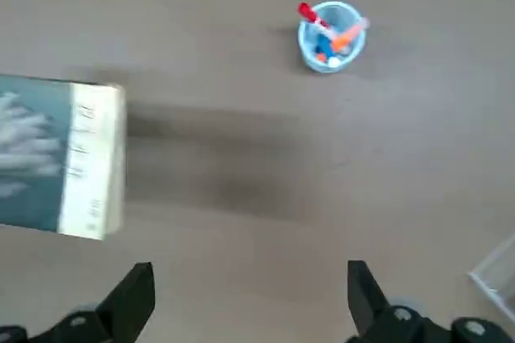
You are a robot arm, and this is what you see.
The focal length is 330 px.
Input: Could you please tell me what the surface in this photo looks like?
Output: It is a plain, smooth-looking, greyish-brown surface.
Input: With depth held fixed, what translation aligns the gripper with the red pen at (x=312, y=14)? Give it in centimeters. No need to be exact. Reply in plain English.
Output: For a straight-on approach to the red pen at (x=312, y=14), shift the end effector 6 cm to the right and 20 cm up.
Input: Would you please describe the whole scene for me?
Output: A greyish-brown surface is seen from above, with a light blue cup of colourful items near the top and a book with a dark teal and cream cover at the left. Part of a clear or whitish object shows at the right edge. Two black gripper fingers reach in from the bottom.
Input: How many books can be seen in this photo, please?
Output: There is one book in view.
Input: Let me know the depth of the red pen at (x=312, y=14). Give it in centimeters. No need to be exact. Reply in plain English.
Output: The red pen at (x=312, y=14) is at a depth of 44 cm.
